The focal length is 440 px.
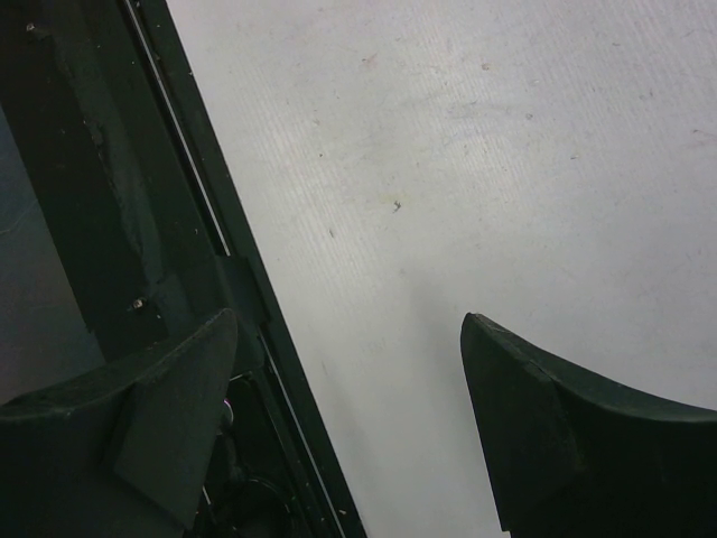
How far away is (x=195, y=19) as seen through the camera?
328 mm

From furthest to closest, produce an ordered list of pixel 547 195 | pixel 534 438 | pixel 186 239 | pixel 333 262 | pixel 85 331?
pixel 85 331 > pixel 186 239 > pixel 333 262 > pixel 547 195 > pixel 534 438

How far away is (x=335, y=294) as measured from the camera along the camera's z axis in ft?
1.031

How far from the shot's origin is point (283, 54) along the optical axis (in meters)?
0.314

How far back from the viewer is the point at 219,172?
0.334 m

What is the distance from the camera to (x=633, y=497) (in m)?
0.062

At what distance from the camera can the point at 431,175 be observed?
29.6cm

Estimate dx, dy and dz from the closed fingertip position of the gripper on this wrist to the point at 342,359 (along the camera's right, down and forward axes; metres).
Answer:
(-0.007, 0.047, 0.166)

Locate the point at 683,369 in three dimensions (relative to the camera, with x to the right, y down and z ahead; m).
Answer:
(0.201, 0.063, 0.268)

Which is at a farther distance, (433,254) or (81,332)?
(81,332)

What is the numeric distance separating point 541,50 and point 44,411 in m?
0.312

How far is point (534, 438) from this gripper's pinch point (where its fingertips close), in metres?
0.073

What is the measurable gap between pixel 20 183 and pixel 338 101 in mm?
281

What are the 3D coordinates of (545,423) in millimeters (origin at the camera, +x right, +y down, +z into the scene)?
(37, 31, 86)

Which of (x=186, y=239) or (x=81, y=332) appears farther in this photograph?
(x=81, y=332)

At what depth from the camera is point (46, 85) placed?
356 millimetres

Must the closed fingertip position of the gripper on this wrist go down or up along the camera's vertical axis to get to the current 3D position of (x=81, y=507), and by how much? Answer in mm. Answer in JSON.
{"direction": "down", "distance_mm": 19}

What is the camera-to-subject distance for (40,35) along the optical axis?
1.163 feet

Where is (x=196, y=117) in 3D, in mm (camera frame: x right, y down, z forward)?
(-122, -115, 335)

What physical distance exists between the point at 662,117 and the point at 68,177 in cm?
43.1

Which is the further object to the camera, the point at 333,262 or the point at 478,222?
the point at 333,262

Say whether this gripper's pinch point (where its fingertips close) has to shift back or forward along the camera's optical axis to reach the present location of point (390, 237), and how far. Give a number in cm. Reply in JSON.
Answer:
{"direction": "forward", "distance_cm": 15.4}

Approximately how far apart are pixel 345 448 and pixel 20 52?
1.349 ft

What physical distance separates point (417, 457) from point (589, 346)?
0.450ft

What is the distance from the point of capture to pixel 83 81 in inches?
13.74

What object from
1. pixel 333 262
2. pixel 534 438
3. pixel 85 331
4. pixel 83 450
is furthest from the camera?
pixel 85 331

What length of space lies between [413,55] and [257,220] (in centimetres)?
15.8
